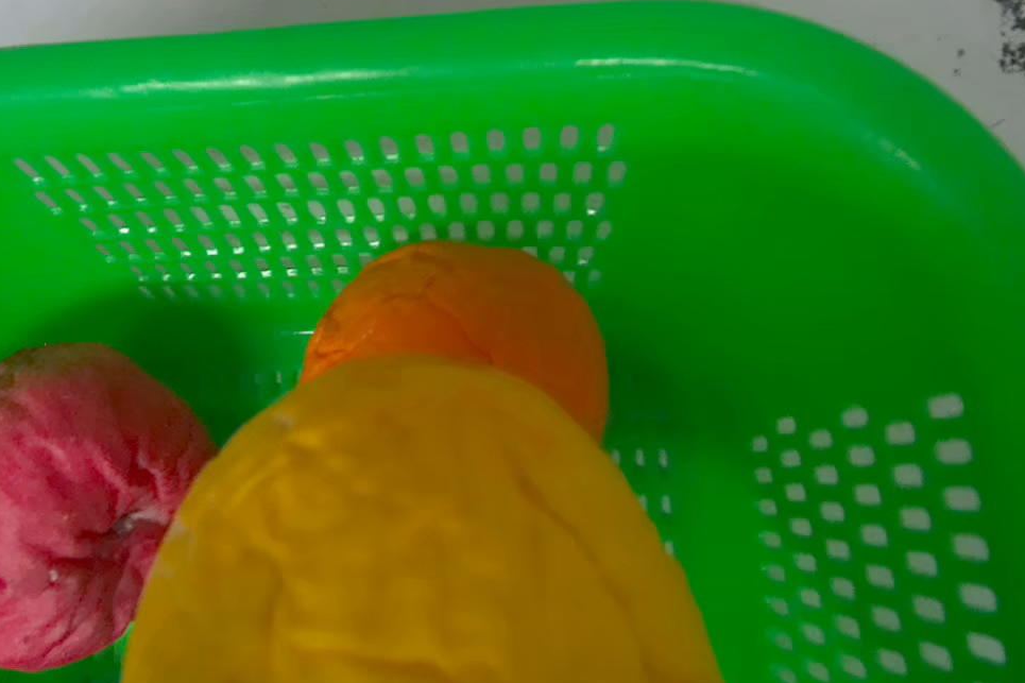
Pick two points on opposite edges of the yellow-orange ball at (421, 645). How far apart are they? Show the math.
Actual size ~ 5.6 cm
Edges: (130, 645), (711, 645)
Apparent size = 711 - 130 = 581 px
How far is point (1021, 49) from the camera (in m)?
0.218
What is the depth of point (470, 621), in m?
0.062
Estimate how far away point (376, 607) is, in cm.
6.3
